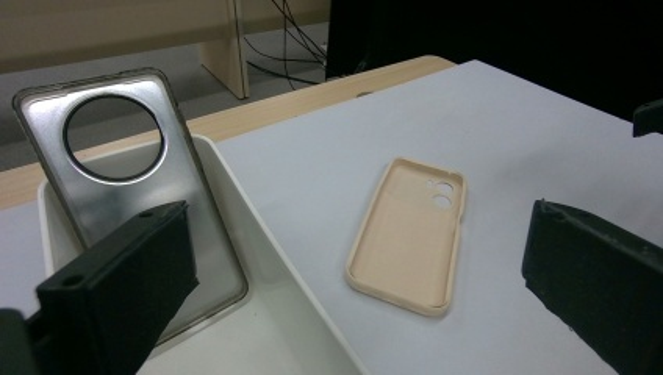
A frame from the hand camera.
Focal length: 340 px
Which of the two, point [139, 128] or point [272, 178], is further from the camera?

That would be point [139, 128].

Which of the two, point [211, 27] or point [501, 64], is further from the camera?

That would be point [211, 27].

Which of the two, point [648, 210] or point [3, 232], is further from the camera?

That would be point [648, 210].

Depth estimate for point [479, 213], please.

I'd say 0.332 m.

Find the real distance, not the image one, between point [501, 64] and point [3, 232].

Roughly 1.250 m.

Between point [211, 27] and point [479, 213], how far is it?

Estimated: 1.537 m.

